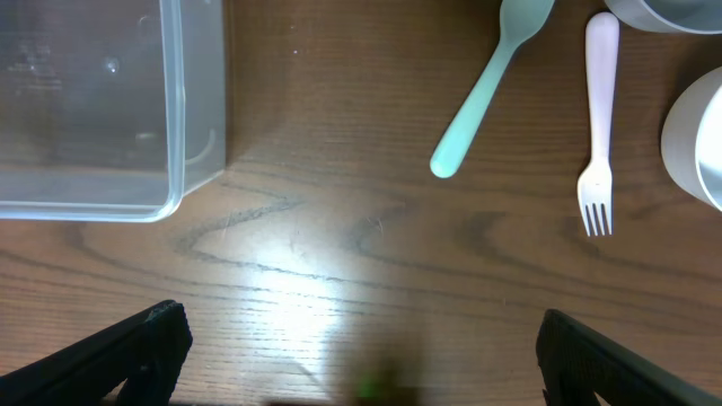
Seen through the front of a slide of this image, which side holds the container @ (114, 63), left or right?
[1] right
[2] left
2
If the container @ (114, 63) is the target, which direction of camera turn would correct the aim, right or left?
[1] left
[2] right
1
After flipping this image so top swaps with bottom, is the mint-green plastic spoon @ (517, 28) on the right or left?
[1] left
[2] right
2
